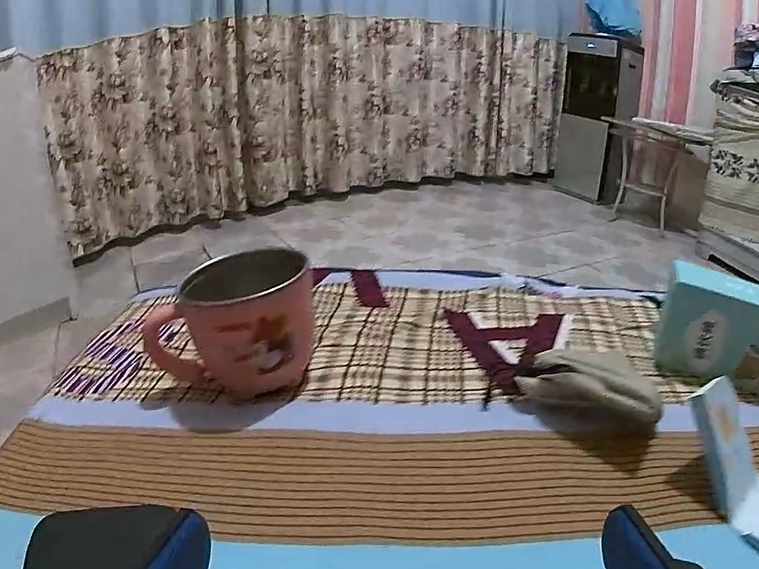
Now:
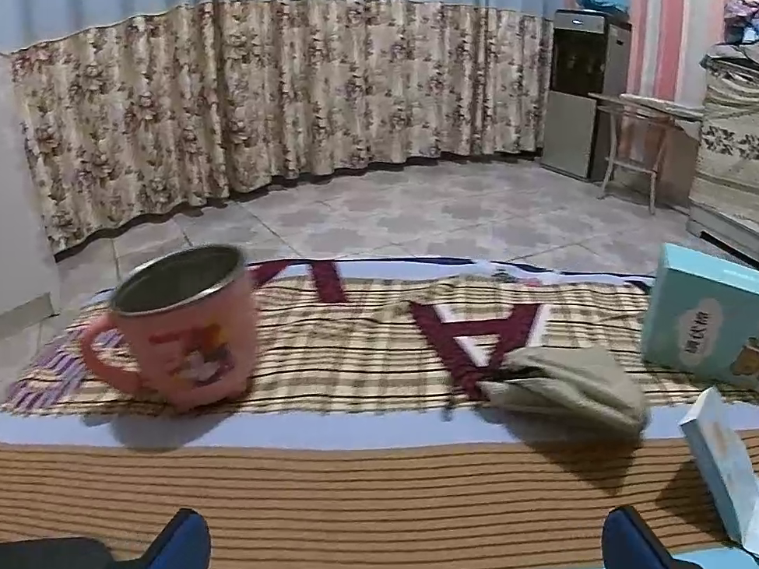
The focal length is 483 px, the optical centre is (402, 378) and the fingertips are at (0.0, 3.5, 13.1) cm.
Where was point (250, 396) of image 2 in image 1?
[305, 387]
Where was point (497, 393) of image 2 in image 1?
[530, 387]
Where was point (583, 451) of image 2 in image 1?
[605, 439]
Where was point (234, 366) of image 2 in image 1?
[295, 356]
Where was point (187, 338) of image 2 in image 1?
[255, 328]
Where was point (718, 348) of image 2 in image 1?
[723, 354]
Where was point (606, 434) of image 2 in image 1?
[626, 424]
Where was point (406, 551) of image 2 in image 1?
[449, 519]
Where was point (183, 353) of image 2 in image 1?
[250, 342]
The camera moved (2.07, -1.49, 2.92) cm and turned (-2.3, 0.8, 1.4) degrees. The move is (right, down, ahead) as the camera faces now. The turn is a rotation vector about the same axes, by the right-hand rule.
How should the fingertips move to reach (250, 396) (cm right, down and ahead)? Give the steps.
Same point in image 1: (305, 387)
Lens distortion: too large to triangulate
Depth ≈ 25.8 cm
Right of the camera ≈ -8.4 cm
Down from the camera ≈ 1.0 cm
Offset = (right, down, depth) - fingertips = (-8.4, 1.0, 25.8) - (0.0, 3.5, 13.1) = (-8.4, -2.5, 12.7) cm
Between the fingers? no
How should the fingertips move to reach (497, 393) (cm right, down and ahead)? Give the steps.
Same point in image 1: (530, 387)
Lens distortion: small
Without the rotation = (530, 387) rotated by (2.3, -0.8, -1.4) degrees = (523, 365)
Parallax in y = 365 - 393 = -28 px
Pixels from centre = 365 - 378 = -13 px
Depth = (focal length · move down - pixels from centre · move ahead) / parallax = (483 · (-1.49) - (-13) · 2.92) / (-28) = (-719.67 - (-37.96)) / (-28) = -681.71 / (-28) = 24.3 cm
Right of the camera = (x - centre x) · depth / focal length = (497 - 402) · 24.3 / 483 = 4.8 cm
Down from the camera = (y - centre y) · depth / focal length = (393 - 378) · 24.3 / 483 = 0.8 cm
Offset = (right, down, depth) - fingertips = (4.8, 0.8, 24.3) - (0.0, 3.5, 13.1) = (4.8, -2.7, 11.2) cm
Between the fingers? no
